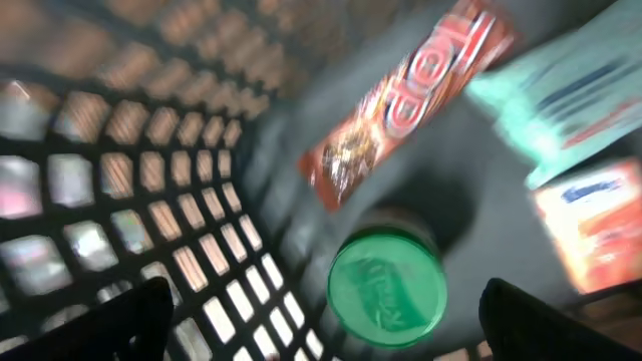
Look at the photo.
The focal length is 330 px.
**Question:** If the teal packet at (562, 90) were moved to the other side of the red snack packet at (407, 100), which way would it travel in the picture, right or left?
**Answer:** Left

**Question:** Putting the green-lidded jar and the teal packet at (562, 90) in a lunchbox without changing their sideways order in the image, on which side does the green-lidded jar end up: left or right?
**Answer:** Left

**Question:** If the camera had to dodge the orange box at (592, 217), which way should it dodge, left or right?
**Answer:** Left

